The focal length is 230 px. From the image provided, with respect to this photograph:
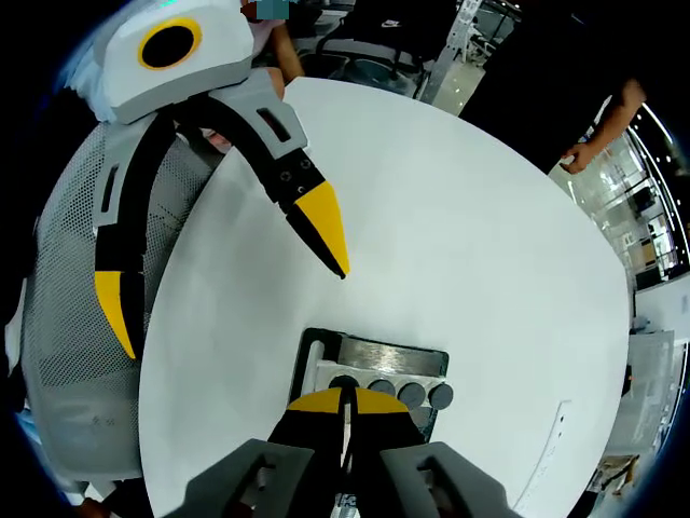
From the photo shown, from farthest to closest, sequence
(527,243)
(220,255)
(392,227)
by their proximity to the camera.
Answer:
(527,243) > (392,227) > (220,255)

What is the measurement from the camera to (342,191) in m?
0.23

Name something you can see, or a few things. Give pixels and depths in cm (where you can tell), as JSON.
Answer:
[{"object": "end stopper", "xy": [345, 382]}, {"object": "dark rubber stopper", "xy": [410, 392], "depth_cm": 12.7}]

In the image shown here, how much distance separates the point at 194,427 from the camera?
152mm

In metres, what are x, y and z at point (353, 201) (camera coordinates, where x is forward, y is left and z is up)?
(0.232, -0.006, 0.077)

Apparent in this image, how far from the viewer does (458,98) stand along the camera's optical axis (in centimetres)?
153.4

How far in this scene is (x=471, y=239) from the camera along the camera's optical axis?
0.24m

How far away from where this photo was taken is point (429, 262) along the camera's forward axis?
224mm

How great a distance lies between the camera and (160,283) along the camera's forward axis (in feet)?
0.61

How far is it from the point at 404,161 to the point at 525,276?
22.3 cm

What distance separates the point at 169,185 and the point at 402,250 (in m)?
0.27

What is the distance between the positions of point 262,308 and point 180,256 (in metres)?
0.11

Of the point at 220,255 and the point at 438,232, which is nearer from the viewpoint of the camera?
the point at 220,255

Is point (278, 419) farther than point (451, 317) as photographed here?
No

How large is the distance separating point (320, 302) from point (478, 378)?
186 mm

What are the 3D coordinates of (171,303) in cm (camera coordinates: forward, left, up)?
(18.2, 18.0, -3.0)

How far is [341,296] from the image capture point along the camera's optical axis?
205 mm

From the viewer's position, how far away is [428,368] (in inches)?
6.06
